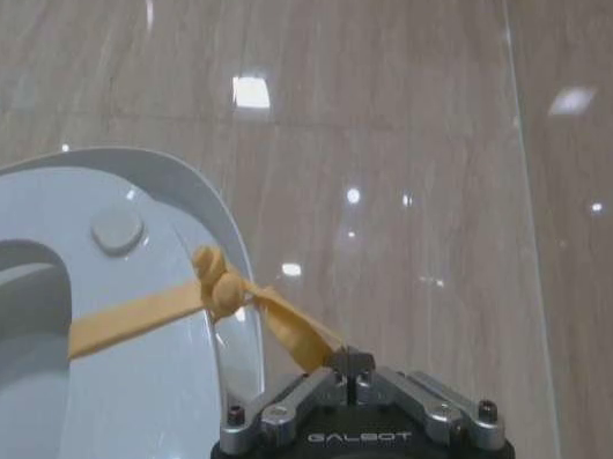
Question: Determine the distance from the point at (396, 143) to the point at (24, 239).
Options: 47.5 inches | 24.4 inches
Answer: 24.4 inches

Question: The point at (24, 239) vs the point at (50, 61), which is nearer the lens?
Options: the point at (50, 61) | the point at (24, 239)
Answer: the point at (24, 239)

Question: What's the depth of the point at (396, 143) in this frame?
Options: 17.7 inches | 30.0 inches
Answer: 30.0 inches

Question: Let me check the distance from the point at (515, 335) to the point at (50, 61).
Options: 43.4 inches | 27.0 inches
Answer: 43.4 inches

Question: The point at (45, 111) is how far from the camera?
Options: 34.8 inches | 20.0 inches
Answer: 34.8 inches

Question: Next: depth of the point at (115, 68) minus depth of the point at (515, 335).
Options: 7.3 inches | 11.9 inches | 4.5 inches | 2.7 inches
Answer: 11.9 inches

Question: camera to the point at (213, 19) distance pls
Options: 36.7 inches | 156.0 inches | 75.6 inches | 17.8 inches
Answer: 36.7 inches

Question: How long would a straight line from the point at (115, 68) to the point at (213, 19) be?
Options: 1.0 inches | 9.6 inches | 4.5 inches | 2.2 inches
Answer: 9.6 inches

